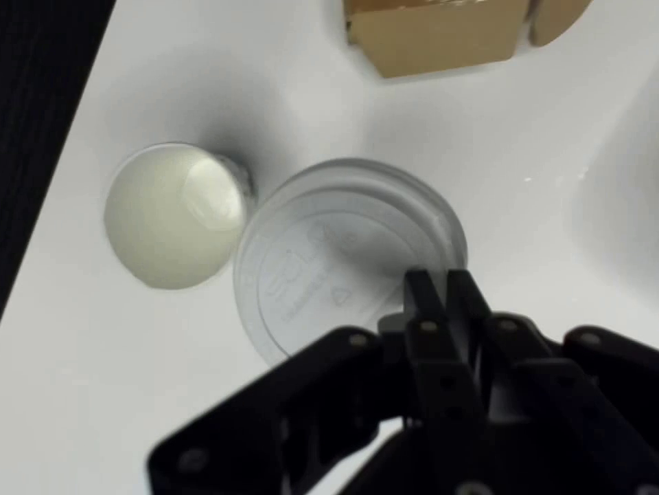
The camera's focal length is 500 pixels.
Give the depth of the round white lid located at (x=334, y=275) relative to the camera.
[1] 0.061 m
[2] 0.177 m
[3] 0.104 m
[2] 0.177 m
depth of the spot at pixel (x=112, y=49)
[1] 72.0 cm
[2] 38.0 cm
[2] 38.0 cm
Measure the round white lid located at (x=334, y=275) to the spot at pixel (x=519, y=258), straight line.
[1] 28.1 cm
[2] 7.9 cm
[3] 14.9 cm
[1] 28.1 cm
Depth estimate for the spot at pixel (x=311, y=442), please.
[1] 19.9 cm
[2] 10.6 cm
[2] 10.6 cm
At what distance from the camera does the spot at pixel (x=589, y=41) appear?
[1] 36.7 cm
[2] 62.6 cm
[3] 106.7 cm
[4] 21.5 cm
[1] 36.7 cm
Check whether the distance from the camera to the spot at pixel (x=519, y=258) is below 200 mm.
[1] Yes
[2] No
[2] No
